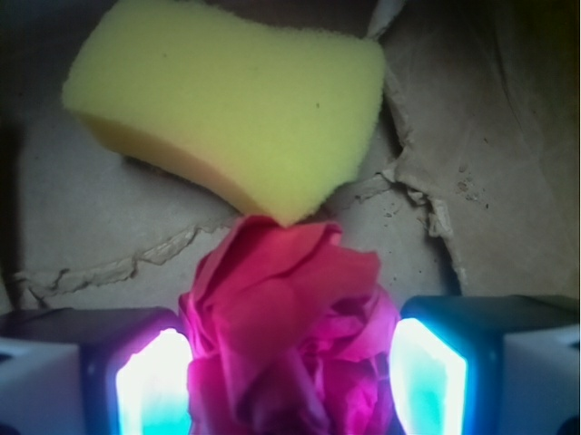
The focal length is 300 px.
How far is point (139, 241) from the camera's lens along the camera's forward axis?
73mm

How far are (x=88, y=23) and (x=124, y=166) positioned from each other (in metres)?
0.046

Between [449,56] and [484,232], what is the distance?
0.059 meters

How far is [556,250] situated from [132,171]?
0.439 feet

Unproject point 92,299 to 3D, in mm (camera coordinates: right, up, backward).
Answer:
(-44, -19, -69)

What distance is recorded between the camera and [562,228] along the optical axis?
0.093 m

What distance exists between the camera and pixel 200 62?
0.181 feet

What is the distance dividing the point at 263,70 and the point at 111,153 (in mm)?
47

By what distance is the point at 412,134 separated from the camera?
0.290 feet

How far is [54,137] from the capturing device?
0.075m

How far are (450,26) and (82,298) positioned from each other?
13.9cm

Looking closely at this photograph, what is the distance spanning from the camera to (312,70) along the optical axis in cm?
5.9

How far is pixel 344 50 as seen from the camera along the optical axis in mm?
61

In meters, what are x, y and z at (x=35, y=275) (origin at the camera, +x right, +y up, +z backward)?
(-0.057, -0.013, -0.067)

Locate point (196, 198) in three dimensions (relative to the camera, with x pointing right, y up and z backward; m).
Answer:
(-0.021, 0.006, -0.078)

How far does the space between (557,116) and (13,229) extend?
6.68 inches

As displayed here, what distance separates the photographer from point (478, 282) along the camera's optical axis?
8.5cm

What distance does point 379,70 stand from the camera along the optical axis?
0.207ft
